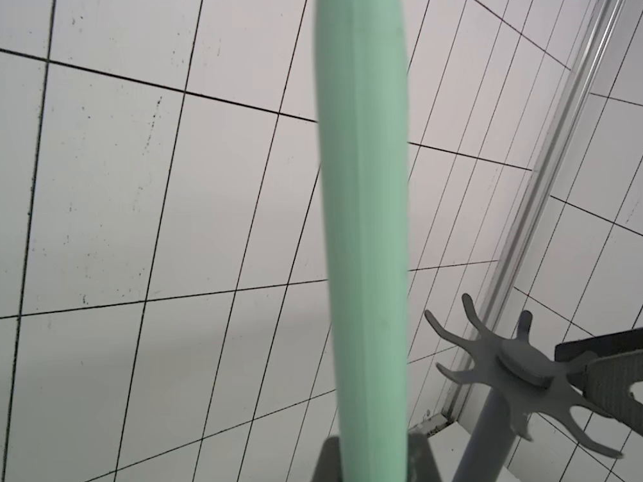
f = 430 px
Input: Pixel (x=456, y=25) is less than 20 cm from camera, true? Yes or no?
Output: no
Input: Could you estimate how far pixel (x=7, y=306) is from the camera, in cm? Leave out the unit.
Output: 32.7
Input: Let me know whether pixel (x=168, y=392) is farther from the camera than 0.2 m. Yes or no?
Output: yes
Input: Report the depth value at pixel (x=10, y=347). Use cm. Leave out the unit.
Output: 34.0
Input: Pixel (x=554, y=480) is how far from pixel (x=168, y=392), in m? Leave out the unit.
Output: 0.607
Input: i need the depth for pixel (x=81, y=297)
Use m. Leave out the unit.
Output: 0.352
